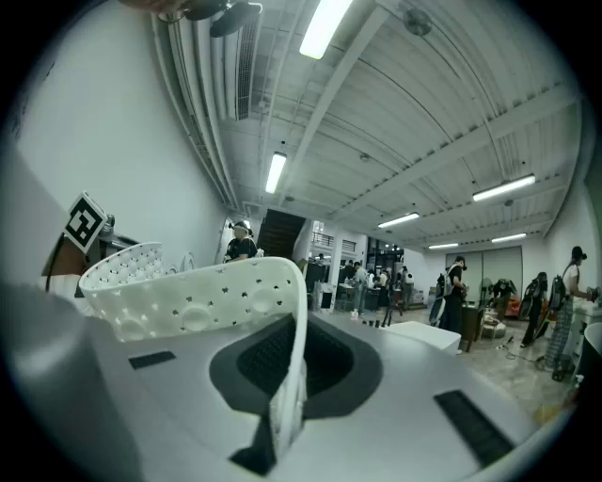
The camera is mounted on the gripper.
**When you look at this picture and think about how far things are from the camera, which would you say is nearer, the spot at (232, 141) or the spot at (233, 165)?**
Looks like the spot at (232, 141).

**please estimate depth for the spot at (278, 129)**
The depth is 170 centimetres.

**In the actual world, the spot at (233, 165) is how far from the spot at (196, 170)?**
Close to 77 centimetres.

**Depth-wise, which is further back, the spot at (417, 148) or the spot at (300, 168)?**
The spot at (300, 168) is further away.

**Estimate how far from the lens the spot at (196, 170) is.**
It's 210 centimetres away.

